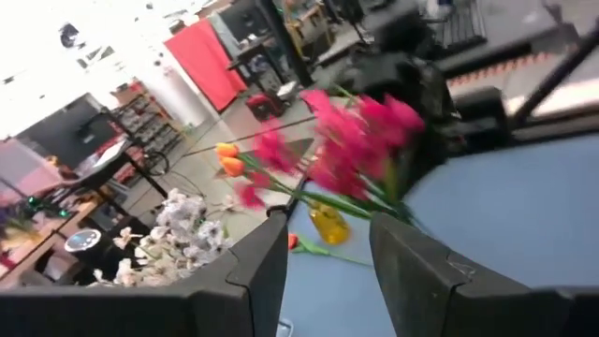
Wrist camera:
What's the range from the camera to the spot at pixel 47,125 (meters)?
Roughly 2.613 meters from the viewpoint.
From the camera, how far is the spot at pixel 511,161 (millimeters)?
Close to 581 millimeters.
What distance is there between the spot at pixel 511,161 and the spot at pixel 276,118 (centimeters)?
approx 390.0 centimeters
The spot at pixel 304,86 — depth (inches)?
45.7 inches, roughly.
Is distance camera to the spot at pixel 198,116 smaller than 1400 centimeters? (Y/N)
Y
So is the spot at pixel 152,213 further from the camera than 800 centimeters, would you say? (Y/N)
N
